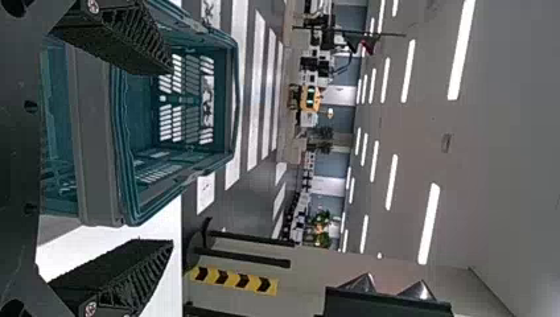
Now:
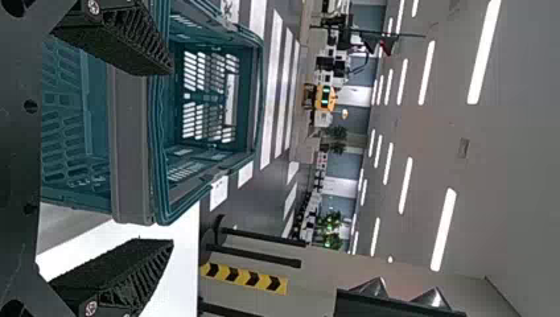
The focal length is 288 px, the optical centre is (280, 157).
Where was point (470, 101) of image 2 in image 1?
[451, 97]
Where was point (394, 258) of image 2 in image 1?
[383, 254]
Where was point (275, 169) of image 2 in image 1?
[262, 171]
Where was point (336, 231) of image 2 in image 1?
[325, 230]
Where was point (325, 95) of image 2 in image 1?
[310, 95]
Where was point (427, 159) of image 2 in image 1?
[412, 155]
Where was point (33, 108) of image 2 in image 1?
on the gripper
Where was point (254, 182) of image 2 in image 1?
[241, 184]
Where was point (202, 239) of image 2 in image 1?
[190, 242]
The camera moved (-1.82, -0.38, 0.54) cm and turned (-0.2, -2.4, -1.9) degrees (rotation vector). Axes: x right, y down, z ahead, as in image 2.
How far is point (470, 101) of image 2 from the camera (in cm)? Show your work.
Same point in image 1: (451, 97)
Lens distortion: small
With the camera's turn undone = (451, 97) rotated by (0.2, 2.4, 1.9) degrees = (470, 100)
Shift in y = 100 − 101 = -1 px, too small to triangulate
Depth ≈ 366.4 cm
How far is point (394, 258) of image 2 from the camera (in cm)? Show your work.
Same point in image 1: (383, 254)
Lens distortion: small
With the camera's turn undone = (383, 254) rotated by (0.2, 2.4, 1.9) degrees = (393, 258)
Shift in x = 393 − 394 = -1 px, too small to triangulate
Depth ≈ 624.4 cm
